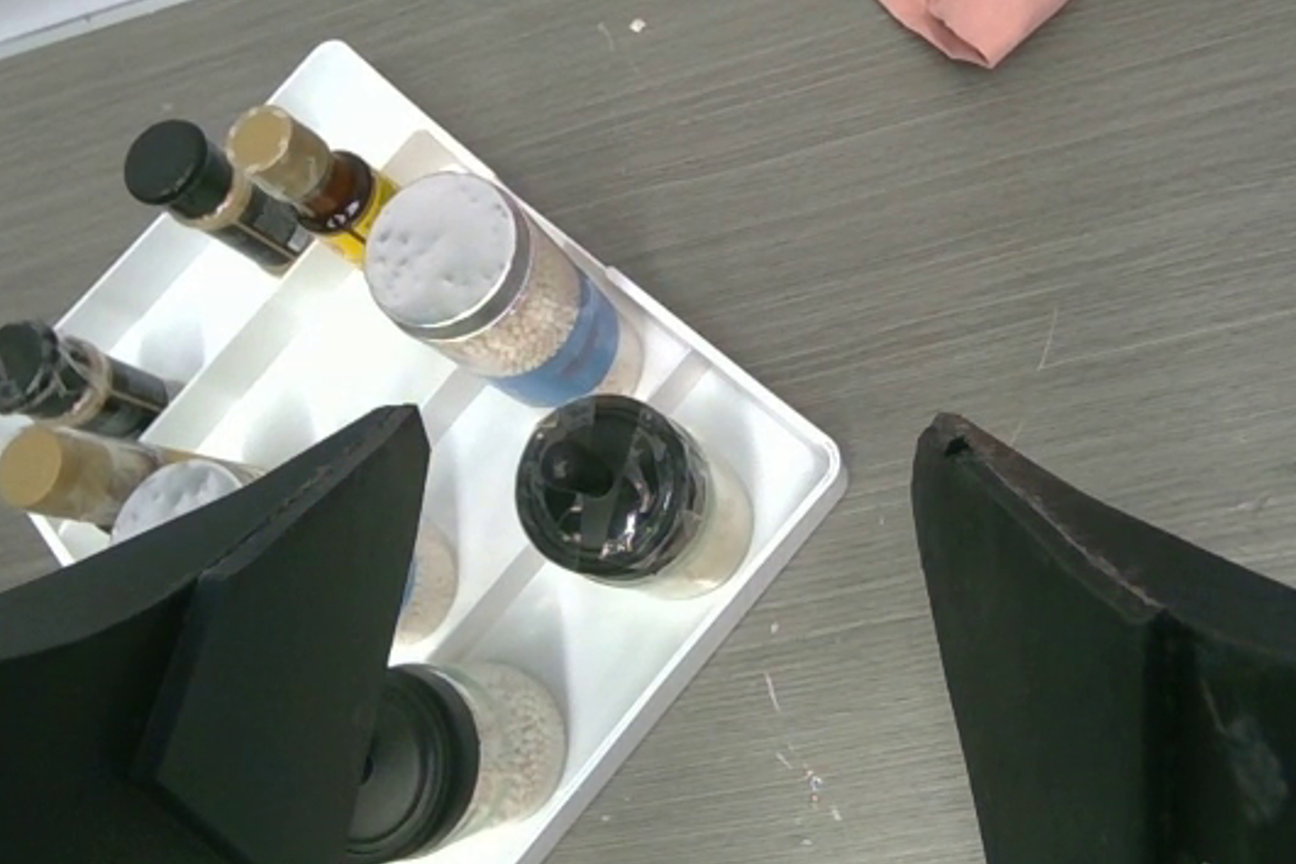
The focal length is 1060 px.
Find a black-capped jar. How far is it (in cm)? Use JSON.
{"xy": [186, 181], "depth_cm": 45.3}
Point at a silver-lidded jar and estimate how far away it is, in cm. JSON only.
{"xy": [482, 286], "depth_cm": 34.5}
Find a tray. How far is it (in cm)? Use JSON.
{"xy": [186, 311], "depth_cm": 55.8}
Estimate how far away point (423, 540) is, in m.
0.46
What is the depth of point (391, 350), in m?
0.52
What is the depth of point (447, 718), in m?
0.35
